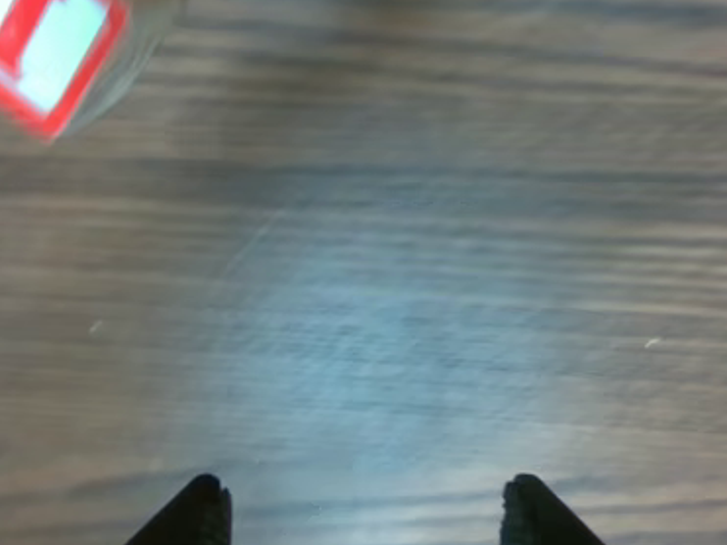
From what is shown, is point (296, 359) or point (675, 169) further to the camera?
point (296, 359)

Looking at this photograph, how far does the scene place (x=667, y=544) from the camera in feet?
0.63

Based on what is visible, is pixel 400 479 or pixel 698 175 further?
pixel 400 479

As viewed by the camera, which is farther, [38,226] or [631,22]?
[38,226]

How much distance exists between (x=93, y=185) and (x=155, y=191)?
15 millimetres

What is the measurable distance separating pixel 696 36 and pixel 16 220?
0.16 metres

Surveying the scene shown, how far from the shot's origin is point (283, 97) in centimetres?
13.7

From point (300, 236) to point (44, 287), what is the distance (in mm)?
70

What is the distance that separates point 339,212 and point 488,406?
0.222 feet

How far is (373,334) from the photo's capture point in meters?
0.16

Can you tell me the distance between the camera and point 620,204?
0.14 m

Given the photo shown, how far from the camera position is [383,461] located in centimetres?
18.3

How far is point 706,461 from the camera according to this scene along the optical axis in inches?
6.92

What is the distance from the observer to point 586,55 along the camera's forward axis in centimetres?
13.0

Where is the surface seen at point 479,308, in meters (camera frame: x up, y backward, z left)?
(-0.009, -0.158, -0.028)

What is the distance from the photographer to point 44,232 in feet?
0.51

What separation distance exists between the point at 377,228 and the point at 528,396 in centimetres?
6.3

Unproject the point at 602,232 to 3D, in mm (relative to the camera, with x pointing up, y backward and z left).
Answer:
(9, -147, -55)

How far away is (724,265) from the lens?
0.488ft

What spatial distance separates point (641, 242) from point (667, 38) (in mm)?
45

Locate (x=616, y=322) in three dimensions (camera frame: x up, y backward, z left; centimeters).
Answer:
(-1.2, -15.7, -6.2)

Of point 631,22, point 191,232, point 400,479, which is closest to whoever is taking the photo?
point 631,22

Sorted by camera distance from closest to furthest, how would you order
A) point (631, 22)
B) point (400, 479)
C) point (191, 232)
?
point (631, 22) → point (191, 232) → point (400, 479)
